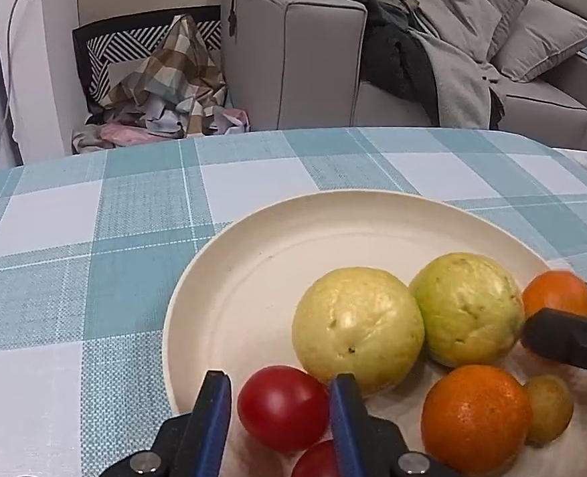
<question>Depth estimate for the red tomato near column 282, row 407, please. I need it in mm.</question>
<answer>118 mm</answer>
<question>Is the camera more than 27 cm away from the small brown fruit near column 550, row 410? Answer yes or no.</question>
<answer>No</answer>
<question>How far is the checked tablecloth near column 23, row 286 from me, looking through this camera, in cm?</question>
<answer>19.0 cm</answer>
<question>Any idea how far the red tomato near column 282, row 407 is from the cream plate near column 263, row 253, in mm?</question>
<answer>99 mm</answer>
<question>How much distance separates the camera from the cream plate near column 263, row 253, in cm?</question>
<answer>20.5 cm</answer>
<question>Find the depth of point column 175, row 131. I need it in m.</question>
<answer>1.214 m</answer>
